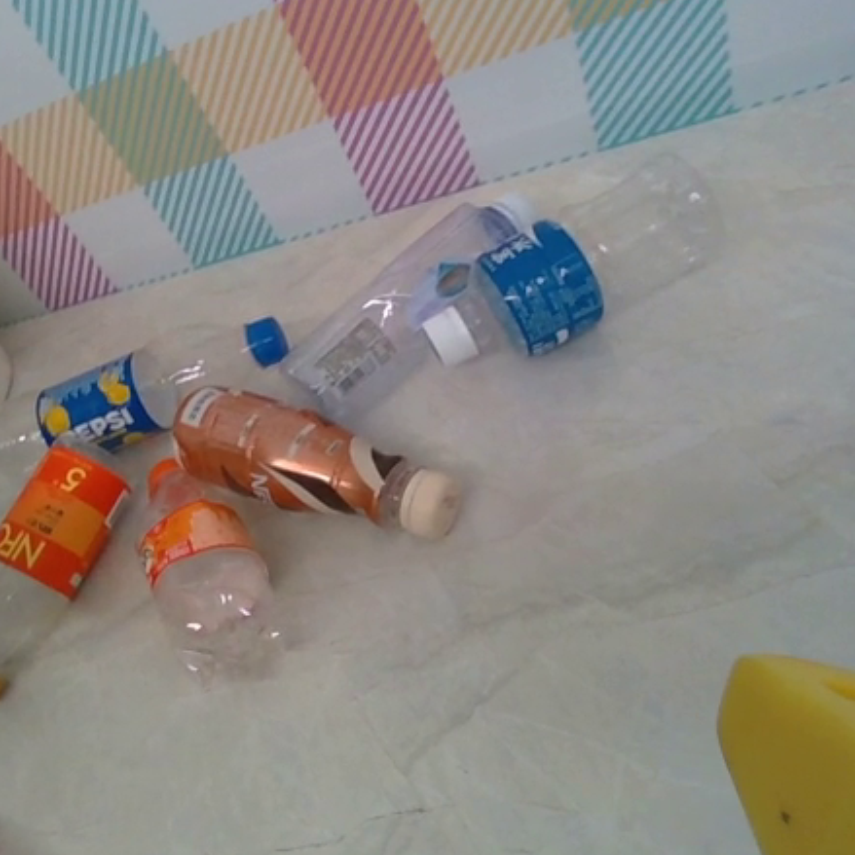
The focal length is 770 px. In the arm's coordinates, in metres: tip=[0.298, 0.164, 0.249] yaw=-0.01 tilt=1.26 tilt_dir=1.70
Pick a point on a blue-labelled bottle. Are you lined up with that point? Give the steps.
Blue-labelled bottle: at (548, 283)
Going straight down, the gripper lands: below the image
Error right in the image ≈ 0.044 m
Error up in the image ≈ 0.280 m
Image right, in the arm's axes = (cos(yaw), sin(yaw)) = (cos(-0.01), sin(-0.01)) = (1.000, -0.010)
Image up, in the arm's axes = (-sin(yaw), cos(yaw)) = (0.010, 1.000)
Move = error right × image right + error up × image up = 0.044 × (1.000, -0.010) + 0.280 × (0.010, 1.000) = (0.047, 0.280) m
New position = tip + move = (0.298, 0.164) + (0.047, 0.280) = (0.345, 0.444) m
Length of the move = √(0.047² + 0.280²) = 0.284 m
Lined up (within 0.02 m)? 0.284 ≥ 0.02, so no
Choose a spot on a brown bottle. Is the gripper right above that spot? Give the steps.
Brown bottle: at (283, 456)
Going straight down, the gripper lands: below the image
Error right in the image ≈ -0.107 m
Error up in the image ≈ 0.221 m
Image right, in the arm's axes = (cos(yaw), sin(yaw)) = (cos(-0.01), sin(-0.01)) = (1.000, -0.010)
Image up, in the arm's axes = (-sin(yaw), cos(yaw)) = (0.010, 1.000)
Move = error right × image right + error up × image up = -0.107 × (1.000, -0.010) + 0.221 × (0.010, 1.000) = (-0.105, 0.222) m
New position = tip + move = (0.298, 0.164) + (-0.105, 0.222) = (0.193, 0.386) m
Length of the move = √((-0.105)² + 0.222²) = 0.246 m
Lined up (within 0.02 m)? 0.246 ≥ 0.02, so no
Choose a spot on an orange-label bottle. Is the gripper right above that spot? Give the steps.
Orange-label bottle: at (53, 534)
Going straight down, the gripper lands: below the image
Error right in the image ≈ -0.258 m
Error up in the image ≈ 0.219 m
Image right, in the arm's axes = (cos(yaw), sin(yaw)) = (cos(-0.01), sin(-0.01)) = (1.000, -0.010)
Image up, in the arm's axes = (-sin(yaw), cos(yaw)) = (0.010, 1.000)
Move = error right × image right + error up × image up = -0.258 × (1.000, -0.010) + 0.219 × (0.010, 1.000) = (-0.256, 0.222) m
New position = tip + move = (0.298, 0.164) + (-0.256, 0.222) = (0.042, 0.386) m
Length of the move = √((-0.256)² + 0.222²) = 0.339 m
Lined up (within 0.02 m)? 0.339 ≥ 0.02, so no
